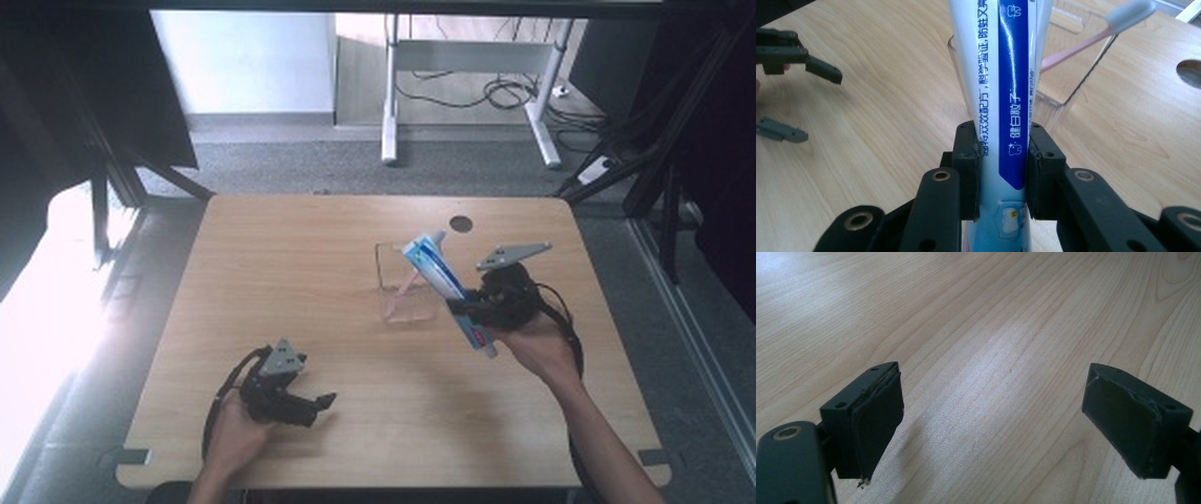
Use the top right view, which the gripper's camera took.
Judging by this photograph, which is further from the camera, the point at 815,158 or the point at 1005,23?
the point at 815,158

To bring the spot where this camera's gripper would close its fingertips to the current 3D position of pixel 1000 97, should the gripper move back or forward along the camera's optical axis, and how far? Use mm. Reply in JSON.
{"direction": "back", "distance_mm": 35}

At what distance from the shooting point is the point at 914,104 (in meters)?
0.293

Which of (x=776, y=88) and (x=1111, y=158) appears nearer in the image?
(x=1111, y=158)

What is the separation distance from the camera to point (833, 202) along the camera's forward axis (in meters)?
0.240

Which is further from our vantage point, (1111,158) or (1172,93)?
(1172,93)

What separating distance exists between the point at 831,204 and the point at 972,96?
23.8 cm

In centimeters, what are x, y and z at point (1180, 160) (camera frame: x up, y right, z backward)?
(-3.6, 21.2, -23.7)

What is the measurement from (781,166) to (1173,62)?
50.4cm

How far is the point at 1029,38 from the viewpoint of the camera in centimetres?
7.4

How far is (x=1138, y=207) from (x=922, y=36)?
0.352 metres

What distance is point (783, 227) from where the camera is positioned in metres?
0.230

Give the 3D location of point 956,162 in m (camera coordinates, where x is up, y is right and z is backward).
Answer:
(-0.012, -0.007, -0.074)

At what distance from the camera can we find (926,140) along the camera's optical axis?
267 mm

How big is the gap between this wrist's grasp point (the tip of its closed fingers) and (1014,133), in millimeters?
33

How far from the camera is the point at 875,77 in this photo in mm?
321

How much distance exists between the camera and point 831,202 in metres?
0.239

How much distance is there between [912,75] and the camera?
317 millimetres

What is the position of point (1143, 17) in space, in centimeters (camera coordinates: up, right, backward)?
(7.5, 11.4, -15.6)

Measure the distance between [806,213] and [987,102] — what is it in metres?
0.260

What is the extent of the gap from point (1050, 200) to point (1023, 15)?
0.062 meters

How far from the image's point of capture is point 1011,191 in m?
0.082

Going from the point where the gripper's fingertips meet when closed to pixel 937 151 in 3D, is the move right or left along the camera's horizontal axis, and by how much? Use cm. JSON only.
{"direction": "left", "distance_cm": 5.5}

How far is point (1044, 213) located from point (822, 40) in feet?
1.421

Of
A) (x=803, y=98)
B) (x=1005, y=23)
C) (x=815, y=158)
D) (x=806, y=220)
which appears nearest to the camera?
(x=1005, y=23)

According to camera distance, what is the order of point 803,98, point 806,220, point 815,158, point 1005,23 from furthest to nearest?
point 803,98 > point 815,158 > point 806,220 > point 1005,23

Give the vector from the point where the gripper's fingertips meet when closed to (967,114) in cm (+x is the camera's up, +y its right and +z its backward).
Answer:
(2.1, -2.2, -17.0)
